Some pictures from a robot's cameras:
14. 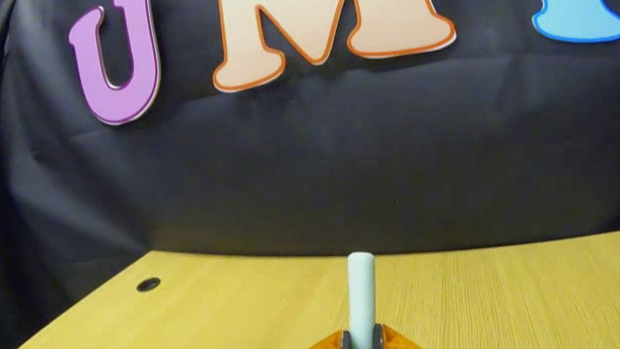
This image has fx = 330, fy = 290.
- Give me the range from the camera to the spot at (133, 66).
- The camera is 509mm from the spot at (133, 66).
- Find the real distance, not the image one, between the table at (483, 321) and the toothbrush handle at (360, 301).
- Close to 250mm.
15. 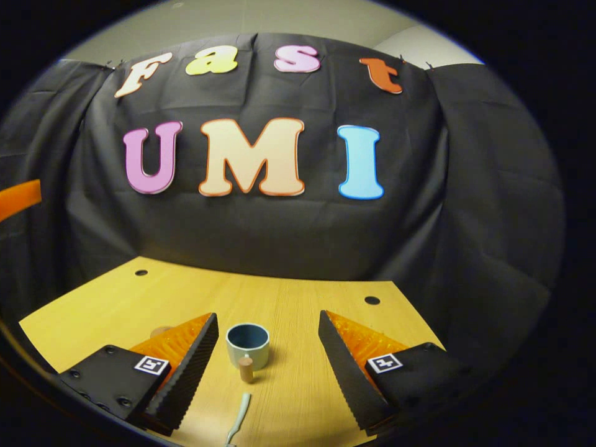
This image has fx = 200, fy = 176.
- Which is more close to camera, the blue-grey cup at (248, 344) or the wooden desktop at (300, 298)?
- The blue-grey cup sits closer.
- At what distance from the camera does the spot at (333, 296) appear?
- The depth is 572mm.
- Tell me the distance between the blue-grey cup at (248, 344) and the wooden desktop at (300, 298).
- Just about 262mm.
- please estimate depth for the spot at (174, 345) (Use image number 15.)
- It's about 75mm away.
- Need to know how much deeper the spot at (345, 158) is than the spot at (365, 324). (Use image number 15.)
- It's 211mm farther away.
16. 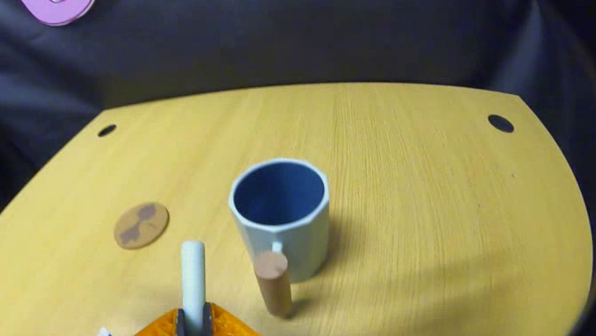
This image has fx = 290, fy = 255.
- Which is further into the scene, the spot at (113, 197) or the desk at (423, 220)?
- The spot at (113, 197) lies farther out.
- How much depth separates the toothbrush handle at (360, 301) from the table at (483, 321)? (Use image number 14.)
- Something like 149mm.
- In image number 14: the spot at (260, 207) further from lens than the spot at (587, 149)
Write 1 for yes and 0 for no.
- 1
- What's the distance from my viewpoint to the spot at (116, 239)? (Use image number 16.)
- Roughly 301mm from the viewpoint.
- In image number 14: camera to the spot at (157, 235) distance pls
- The spot at (157, 235) sits about 634mm away.
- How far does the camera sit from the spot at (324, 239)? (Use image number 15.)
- 683mm or so.
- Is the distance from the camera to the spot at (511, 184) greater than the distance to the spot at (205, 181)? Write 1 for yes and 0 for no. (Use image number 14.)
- 0
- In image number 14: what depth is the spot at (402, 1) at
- 373mm, roughly.
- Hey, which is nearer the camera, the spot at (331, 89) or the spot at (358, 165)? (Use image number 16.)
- The spot at (358, 165) is nearer.
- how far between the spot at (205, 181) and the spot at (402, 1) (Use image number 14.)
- They're about 459mm apart.
